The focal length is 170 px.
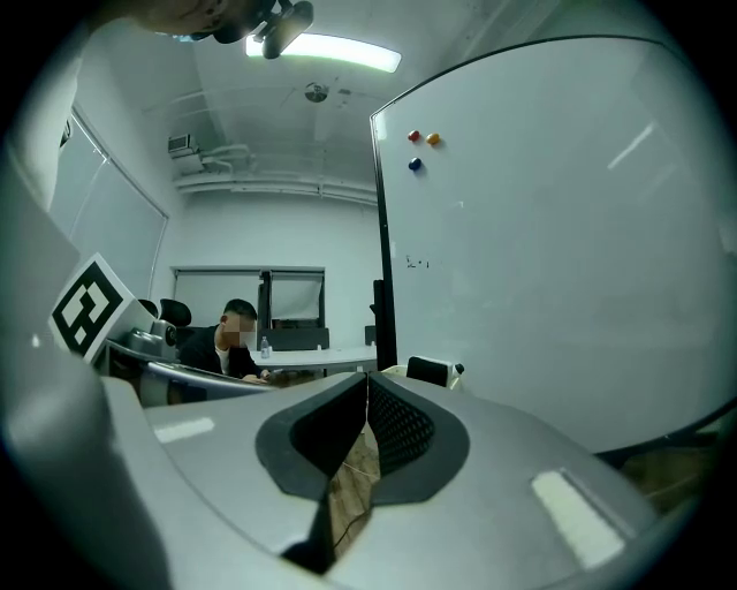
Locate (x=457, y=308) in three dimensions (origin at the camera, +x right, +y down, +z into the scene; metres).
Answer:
(0.134, 0.026, 0.246)

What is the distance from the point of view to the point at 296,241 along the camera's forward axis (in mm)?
2145

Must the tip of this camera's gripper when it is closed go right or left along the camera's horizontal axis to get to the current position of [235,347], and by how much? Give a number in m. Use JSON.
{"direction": "left", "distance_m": 0.794}

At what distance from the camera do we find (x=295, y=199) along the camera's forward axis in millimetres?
2177

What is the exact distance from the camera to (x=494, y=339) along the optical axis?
205 mm

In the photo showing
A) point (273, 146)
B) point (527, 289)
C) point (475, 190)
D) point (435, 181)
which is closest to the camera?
point (527, 289)

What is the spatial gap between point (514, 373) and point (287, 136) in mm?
2818

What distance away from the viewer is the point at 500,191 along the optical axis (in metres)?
0.21

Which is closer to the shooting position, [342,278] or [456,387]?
[456,387]

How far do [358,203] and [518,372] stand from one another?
271.9cm

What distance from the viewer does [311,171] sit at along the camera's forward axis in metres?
2.03

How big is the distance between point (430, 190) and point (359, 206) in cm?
243.7

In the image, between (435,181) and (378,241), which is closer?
(435,181)

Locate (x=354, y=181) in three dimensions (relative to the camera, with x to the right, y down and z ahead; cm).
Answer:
(-20.0, -145.4, 208.7)

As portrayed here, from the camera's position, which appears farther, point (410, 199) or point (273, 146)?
point (273, 146)

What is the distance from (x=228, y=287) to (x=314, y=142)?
2.20m

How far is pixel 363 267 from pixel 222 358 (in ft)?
6.21

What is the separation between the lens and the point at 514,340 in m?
0.19

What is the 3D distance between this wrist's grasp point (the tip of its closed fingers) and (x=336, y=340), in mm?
2159

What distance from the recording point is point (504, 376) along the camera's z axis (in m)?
0.19

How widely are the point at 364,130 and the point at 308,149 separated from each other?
78.9cm

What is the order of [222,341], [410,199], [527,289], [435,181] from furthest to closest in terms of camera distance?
[222,341] → [410,199] → [435,181] → [527,289]

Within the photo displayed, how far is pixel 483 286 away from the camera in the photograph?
0.22m

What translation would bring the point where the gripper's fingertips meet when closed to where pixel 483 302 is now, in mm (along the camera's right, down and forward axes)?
(168, -37, 115)

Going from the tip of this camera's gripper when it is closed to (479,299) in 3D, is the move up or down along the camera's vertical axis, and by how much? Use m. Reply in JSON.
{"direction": "up", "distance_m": 0.042}

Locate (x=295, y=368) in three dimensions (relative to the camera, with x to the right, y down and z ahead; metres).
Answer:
(-0.620, 0.649, 1.331)

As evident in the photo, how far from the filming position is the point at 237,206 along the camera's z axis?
1921 mm
